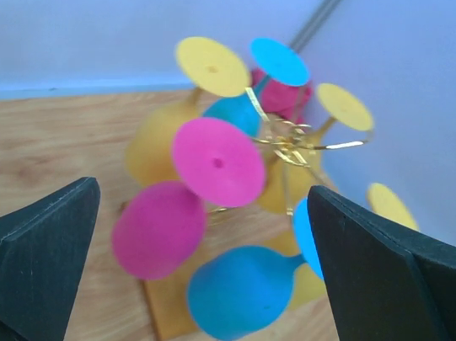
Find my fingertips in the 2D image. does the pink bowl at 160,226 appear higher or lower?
lower

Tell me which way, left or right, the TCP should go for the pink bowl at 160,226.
left

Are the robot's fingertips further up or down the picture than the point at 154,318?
up

